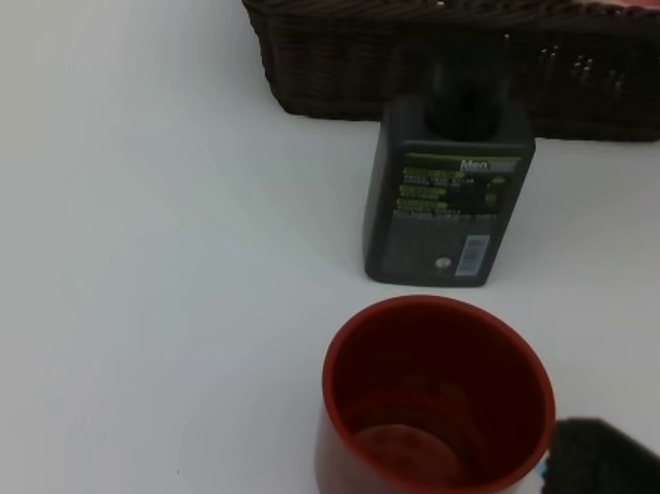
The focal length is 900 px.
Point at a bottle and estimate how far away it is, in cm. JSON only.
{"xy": [455, 144], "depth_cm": 39.8}
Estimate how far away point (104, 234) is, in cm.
49.3
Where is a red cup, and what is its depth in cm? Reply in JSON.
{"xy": [438, 417], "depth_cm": 40.4}
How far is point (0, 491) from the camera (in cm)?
39.7
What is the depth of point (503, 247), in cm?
49.0
